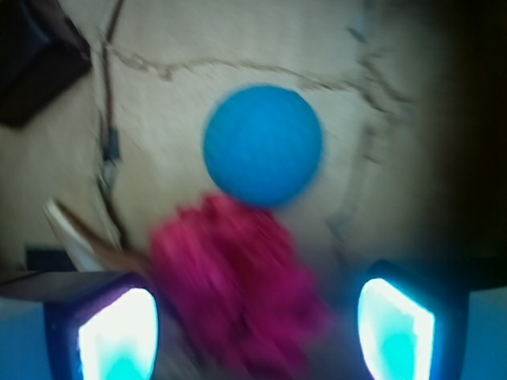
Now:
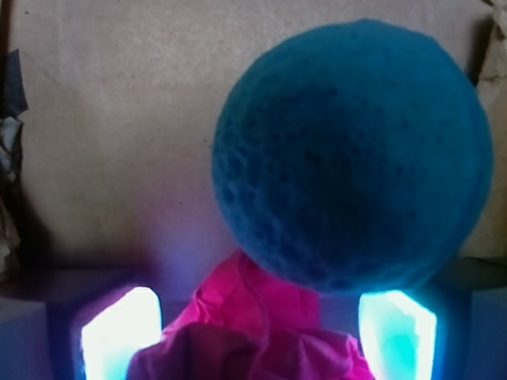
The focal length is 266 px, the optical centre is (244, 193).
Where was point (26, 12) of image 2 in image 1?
[123, 108]
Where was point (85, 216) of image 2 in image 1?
[144, 225]
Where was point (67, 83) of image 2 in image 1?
[145, 149]
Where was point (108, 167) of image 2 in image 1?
[162, 197]
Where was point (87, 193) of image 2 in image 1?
[148, 211]
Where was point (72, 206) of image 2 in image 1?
[137, 219]
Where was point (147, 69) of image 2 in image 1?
[190, 145]
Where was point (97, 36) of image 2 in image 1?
[165, 126]
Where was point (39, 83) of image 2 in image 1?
[128, 148]
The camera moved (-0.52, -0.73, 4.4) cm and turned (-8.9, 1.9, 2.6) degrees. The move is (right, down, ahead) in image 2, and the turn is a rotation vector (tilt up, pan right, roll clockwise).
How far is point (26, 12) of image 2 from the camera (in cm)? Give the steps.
In image 1: (123, 108)
Lens distortion: too large to triangulate
Depth by eye ~ 5.0 cm
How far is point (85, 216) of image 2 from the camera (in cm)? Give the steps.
In image 1: (144, 225)
Lens distortion: small
Corrected for the turn = (144, 225) rotated by (8.9, -1.9, -2.6) degrees = (135, 188)
Disparity in x = 135 - 85 = 50 px
Pixels from centre = 135 - 244 = -109 px
Depth = (focal length * move right - pixels from centre * move ahead) / disparity = (266 * (-0.52) - (-109) * 4.4) / 50 = (-138.32 - (-479.6)) / 50 = 341.28 / 50 = 6.8 cm
